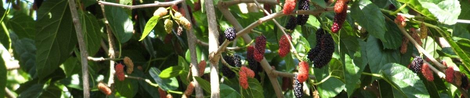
**Question:** Compare the depth of the red unripe mulberry at pixel (338, 20) and the broad green leaf at pixel (91, 32); which is closer to the camera?
**Answer:** red unripe mulberry

**Question:** How far is the cluster of berries at pixel (322, 49) from me, looking through this camera? Use inches.
**Answer:** 35.6

**Question:** Which one's nearer, pixel (115, 73) or pixel (171, 58)?
**Answer:** pixel (115, 73)

